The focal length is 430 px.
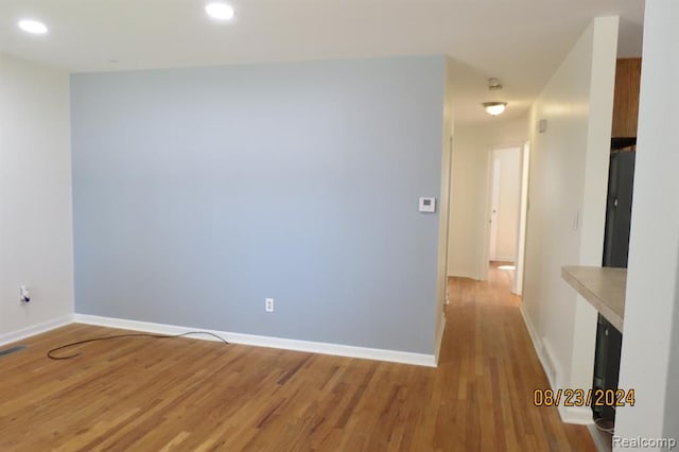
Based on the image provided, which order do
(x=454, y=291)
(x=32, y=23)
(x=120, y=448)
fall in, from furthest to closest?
(x=454, y=291)
(x=32, y=23)
(x=120, y=448)

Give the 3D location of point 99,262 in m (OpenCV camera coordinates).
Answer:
(-2.37, 0.36, 4.22)

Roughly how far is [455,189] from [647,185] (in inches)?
257

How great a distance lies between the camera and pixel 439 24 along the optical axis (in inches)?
104

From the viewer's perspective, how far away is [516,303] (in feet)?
17.9

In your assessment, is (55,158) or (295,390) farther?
(55,158)

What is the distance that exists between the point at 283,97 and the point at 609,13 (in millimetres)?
2310

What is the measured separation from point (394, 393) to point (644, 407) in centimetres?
235

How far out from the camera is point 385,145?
340cm

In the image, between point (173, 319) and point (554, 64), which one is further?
point (173, 319)

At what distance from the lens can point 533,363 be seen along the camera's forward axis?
3500 millimetres

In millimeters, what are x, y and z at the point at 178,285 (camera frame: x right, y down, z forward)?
(-1498, 559, 3996)

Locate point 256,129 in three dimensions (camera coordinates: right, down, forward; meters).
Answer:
(-0.71, -0.82, 3.67)

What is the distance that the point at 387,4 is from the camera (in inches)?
94.0

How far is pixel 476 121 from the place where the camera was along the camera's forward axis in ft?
21.0

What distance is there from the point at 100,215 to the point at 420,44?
334cm

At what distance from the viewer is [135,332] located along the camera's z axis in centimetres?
406

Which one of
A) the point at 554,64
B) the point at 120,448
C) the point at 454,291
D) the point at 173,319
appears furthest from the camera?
the point at 454,291

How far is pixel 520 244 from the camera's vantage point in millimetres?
5707

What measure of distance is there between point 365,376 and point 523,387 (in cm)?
112

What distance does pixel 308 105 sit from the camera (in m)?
3.54

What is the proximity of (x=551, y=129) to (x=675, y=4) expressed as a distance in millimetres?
3197

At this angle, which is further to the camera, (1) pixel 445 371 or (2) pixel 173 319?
(2) pixel 173 319
